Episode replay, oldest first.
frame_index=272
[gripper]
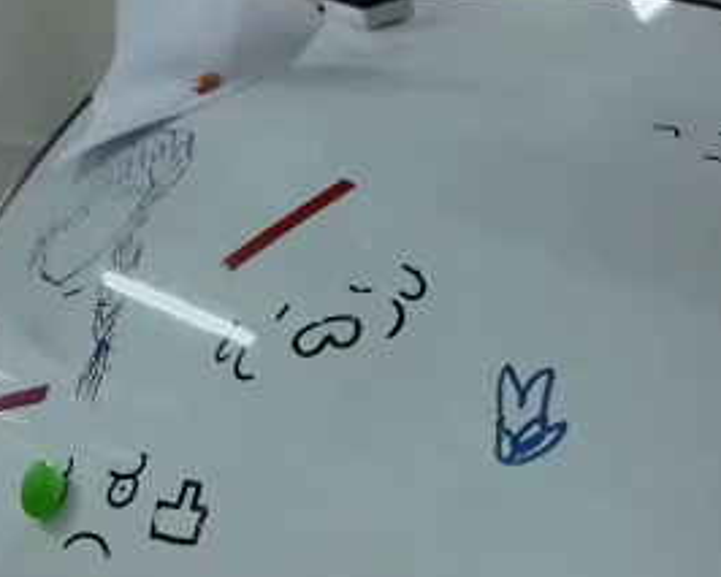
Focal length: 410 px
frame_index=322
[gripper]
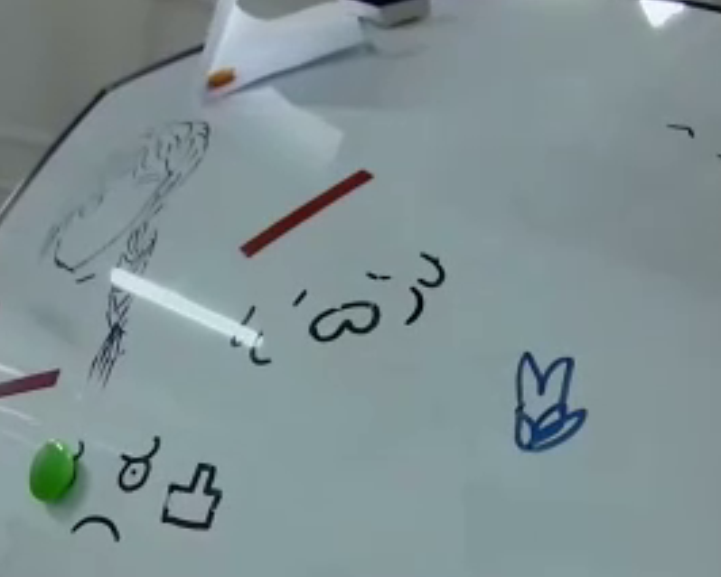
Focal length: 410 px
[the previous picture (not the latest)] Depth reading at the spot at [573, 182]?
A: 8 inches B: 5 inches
A
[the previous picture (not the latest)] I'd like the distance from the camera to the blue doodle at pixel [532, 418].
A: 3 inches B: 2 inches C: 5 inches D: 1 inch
C
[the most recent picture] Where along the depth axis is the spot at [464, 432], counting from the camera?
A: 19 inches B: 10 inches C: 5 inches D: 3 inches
C
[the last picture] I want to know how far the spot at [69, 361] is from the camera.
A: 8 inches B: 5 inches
A
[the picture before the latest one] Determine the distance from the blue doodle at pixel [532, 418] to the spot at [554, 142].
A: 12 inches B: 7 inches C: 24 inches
B
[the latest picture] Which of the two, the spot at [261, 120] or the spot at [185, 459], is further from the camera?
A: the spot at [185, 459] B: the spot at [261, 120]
B
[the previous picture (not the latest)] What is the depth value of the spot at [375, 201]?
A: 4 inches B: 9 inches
B
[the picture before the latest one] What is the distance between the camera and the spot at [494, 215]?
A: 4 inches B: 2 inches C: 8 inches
C
